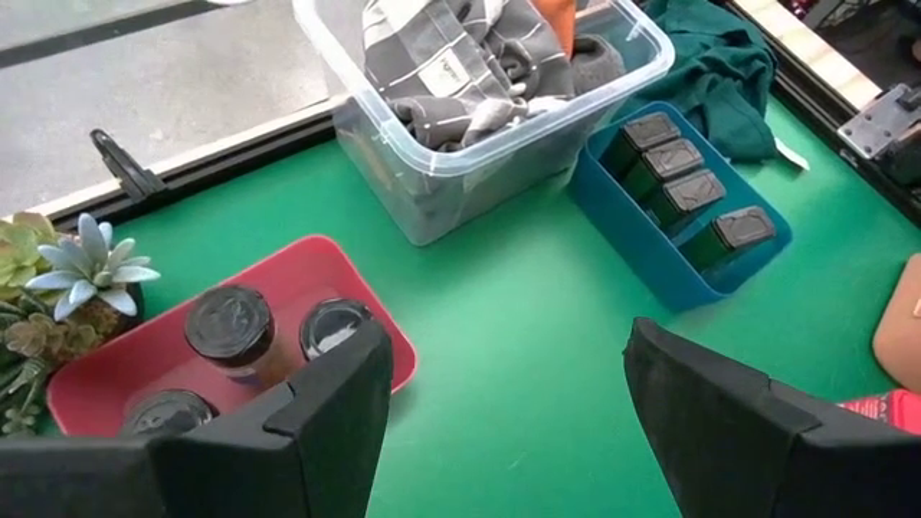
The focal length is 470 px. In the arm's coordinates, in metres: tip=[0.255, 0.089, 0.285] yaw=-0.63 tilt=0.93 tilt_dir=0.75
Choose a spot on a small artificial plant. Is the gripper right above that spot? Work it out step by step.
Small artificial plant: at (72, 274)
Going straight down, the gripper lands at: (387, 483)
Error right in the image ~ -0.200 m
Error up in the image ~ 0.092 m
Image right, in the arm's axes = (cos(yaw), sin(yaw)) = (cos(-0.63), sin(-0.63)) = (0.808, -0.589)
Image up, in the arm's axes = (-sin(yaw), cos(yaw)) = (0.589, 0.808)
Move = error right * image right + error up * image up = -0.200 * (0.808, -0.589) + 0.092 * (0.589, 0.808) = (-0.107, 0.192) m
New position = tip + move = (0.255, 0.089) + (-0.107, 0.192) = (0.148, 0.281) m
Distance to move = sqrt((-0.107)**2 + 0.192**2) = 0.220 m
Lined up (within 0.02 m)? 0.220 >= 0.02, so no
